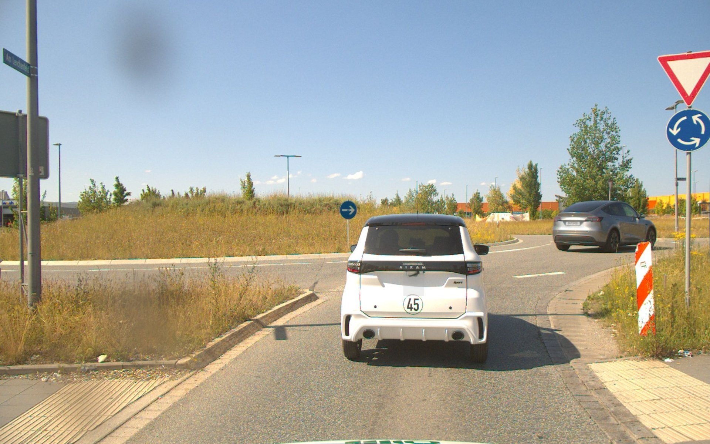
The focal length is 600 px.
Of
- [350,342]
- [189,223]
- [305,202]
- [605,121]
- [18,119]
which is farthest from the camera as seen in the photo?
[605,121]

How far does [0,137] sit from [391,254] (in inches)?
240

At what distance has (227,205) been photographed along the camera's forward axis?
25008mm

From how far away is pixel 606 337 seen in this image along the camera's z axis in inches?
285

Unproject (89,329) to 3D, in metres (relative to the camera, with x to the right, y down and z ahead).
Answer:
(-2.93, 1.14, 6.45)

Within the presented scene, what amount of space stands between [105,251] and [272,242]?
18.0 ft

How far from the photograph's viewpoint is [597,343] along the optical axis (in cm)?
686

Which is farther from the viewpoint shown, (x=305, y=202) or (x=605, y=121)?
(x=605, y=121)

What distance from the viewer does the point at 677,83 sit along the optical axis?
868cm

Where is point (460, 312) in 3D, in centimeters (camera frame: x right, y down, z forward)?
(98, 88, 582)

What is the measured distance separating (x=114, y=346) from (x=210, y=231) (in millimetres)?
15555

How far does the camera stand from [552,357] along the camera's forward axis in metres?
6.39

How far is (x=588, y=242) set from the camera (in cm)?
1864

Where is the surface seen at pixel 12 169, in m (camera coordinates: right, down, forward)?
(-5.01, -0.67, 8.58)

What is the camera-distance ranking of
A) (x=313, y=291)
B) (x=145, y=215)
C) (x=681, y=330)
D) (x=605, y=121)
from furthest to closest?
(x=605, y=121), (x=145, y=215), (x=313, y=291), (x=681, y=330)

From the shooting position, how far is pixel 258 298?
351 inches

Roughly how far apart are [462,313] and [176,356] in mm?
2862

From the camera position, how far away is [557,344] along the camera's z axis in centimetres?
686

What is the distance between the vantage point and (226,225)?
21748mm

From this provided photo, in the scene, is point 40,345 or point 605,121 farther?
point 605,121

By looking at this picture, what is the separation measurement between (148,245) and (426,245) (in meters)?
13.8

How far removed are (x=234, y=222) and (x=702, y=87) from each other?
17.1 meters

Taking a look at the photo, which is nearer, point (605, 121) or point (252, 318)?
point (252, 318)
